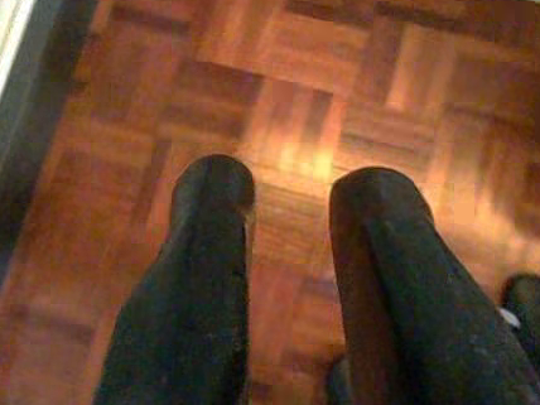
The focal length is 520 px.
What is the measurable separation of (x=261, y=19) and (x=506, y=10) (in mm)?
323

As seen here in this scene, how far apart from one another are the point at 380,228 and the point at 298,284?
589 mm

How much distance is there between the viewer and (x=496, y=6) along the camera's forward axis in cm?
66.4

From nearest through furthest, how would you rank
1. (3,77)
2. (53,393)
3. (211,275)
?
(211,275) → (3,77) → (53,393)

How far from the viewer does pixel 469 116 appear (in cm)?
66.2

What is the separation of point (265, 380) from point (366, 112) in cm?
36.1

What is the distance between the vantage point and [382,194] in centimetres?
8.7

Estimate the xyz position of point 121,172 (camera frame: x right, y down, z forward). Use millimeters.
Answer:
(-196, -40, 673)

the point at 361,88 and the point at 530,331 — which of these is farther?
the point at 361,88

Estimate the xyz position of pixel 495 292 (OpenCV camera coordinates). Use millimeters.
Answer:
(277, 110, 649)

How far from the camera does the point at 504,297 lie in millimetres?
647

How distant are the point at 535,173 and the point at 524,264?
0.115 m

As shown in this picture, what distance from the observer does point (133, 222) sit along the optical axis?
668 millimetres

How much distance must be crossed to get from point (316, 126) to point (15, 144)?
370mm

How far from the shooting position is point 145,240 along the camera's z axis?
66.7 centimetres

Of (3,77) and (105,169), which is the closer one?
(3,77)

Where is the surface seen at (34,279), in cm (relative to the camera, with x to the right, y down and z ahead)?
(-30.5, 10.0, 66.7)

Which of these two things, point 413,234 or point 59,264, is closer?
point 413,234

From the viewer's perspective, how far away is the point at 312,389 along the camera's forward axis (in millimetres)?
648

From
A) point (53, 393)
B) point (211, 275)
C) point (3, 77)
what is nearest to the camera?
point (211, 275)

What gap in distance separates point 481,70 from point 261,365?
47.0 cm

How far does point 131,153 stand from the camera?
0.674 m

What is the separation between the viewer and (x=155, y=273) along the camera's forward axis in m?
0.067
